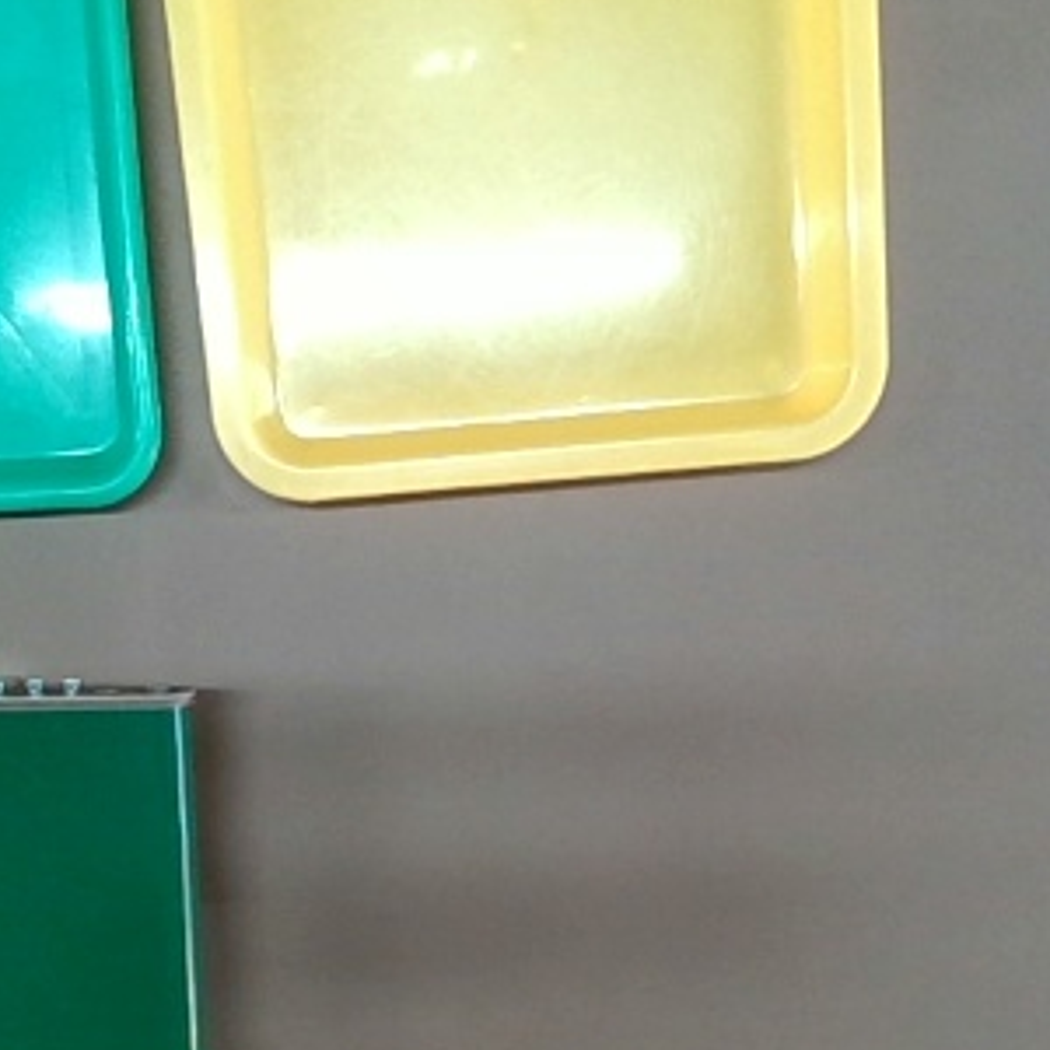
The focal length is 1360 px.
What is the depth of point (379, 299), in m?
0.548
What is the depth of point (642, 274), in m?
0.545
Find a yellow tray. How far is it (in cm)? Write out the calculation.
Location: (533, 124)
Edges: (190, 184), (879, 159)
Size in pixels = sqrt((879 - 190)**2 + (184 - 159)**2) = 689 px
Real size ~ 26.5 cm
Depth = focal length * real size / size in pixels = 1360 * 26.5 / 689 = 52.3 cm
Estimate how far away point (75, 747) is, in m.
0.516
